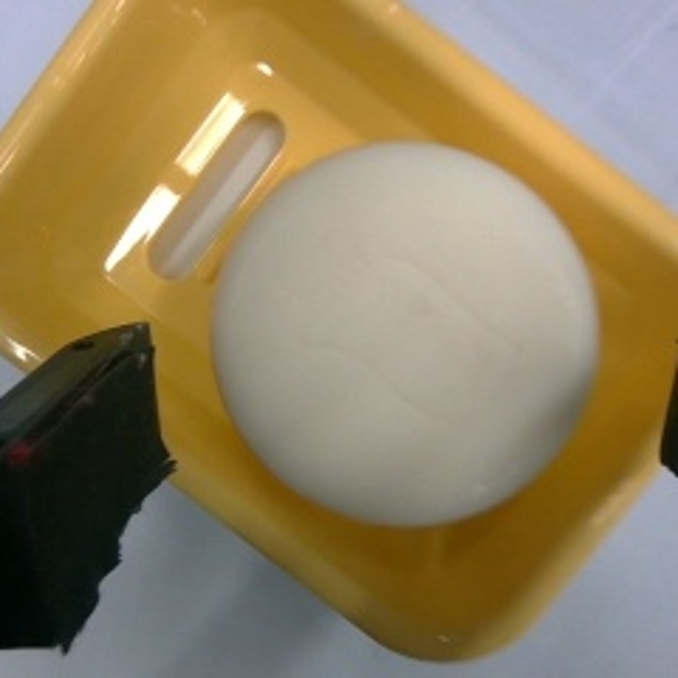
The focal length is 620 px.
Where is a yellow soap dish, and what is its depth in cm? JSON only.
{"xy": [292, 80], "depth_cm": 13.9}
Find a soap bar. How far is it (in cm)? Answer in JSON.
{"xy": [402, 331], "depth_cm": 10.3}
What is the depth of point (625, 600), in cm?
14.8
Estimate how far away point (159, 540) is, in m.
0.151
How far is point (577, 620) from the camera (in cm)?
14.9
